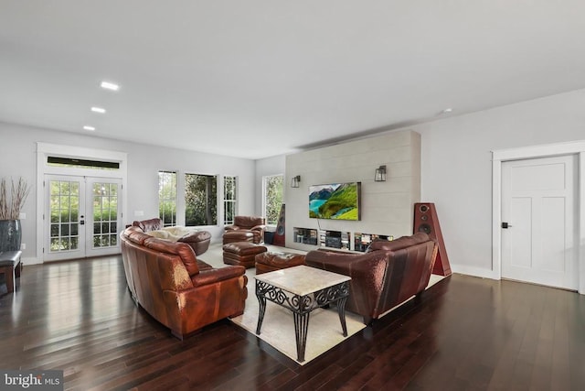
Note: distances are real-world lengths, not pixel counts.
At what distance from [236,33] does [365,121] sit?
3276 millimetres

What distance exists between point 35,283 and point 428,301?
5.94 metres

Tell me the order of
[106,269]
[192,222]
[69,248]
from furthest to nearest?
[192,222] → [69,248] → [106,269]

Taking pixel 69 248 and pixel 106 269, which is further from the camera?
pixel 69 248

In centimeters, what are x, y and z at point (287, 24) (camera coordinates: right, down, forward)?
(-4, -151, 232)

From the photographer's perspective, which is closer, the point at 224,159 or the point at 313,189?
the point at 313,189

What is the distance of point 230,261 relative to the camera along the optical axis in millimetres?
5297

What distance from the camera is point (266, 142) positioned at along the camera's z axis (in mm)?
6762

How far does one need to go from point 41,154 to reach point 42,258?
7.38ft

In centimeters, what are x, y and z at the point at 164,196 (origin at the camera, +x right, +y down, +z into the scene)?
(-365, 3, 750)

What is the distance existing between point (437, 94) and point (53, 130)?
7.62 meters

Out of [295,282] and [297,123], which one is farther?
[297,123]

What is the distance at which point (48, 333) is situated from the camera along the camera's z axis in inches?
101

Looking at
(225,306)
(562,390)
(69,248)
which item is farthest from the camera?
(69,248)

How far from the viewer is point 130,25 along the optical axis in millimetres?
2320

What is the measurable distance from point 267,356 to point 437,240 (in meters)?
3.89

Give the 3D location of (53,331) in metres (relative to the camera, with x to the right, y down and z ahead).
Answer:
(-2.39, 1.35, 2.62)

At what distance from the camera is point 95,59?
289 cm

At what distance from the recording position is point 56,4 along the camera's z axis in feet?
6.79

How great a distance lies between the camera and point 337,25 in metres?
2.34

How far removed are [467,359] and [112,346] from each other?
305cm

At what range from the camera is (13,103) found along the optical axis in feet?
13.9

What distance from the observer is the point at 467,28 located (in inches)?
94.0
